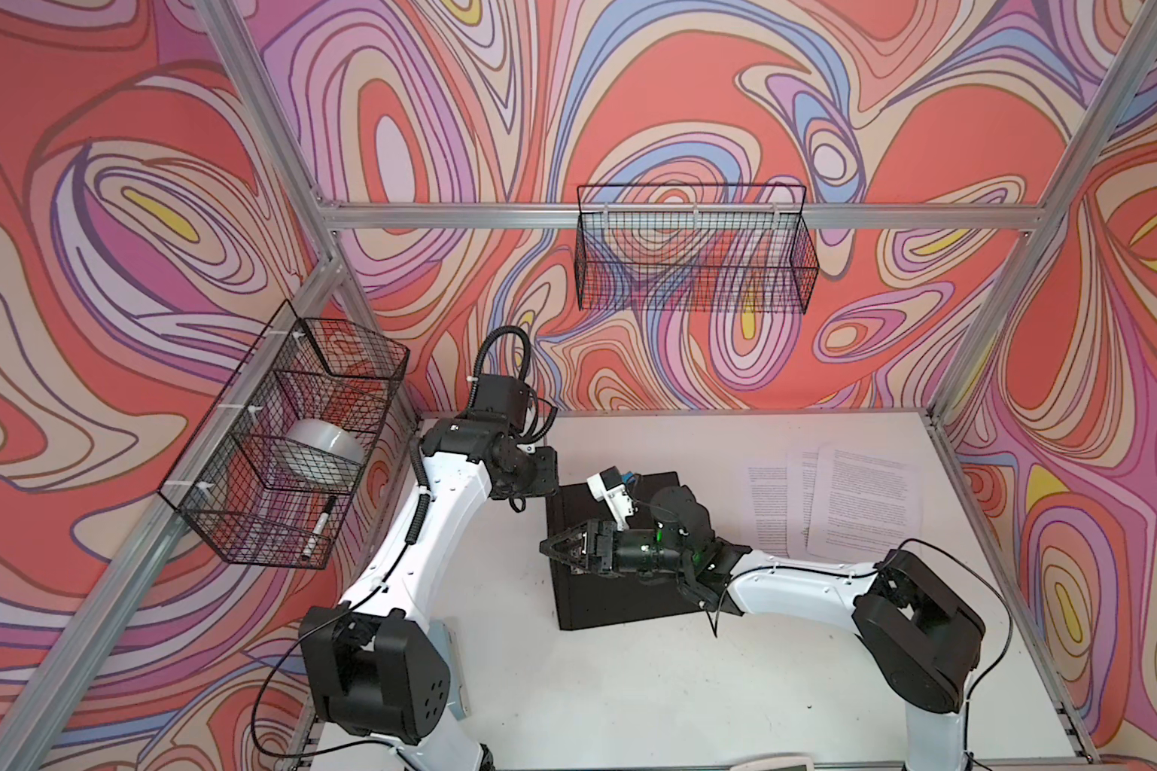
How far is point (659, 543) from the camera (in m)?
0.70
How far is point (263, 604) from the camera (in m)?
0.80
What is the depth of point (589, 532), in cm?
70.3
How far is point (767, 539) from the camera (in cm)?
102.8
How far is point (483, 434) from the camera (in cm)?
57.9
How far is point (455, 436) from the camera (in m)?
0.58
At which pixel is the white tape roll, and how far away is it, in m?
(336, 438), 0.757 m
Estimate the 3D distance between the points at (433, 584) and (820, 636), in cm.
65.1
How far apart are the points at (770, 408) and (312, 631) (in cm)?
103.9
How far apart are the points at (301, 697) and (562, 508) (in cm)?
51.8
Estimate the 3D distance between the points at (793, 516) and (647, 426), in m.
0.40
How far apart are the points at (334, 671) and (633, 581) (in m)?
0.37
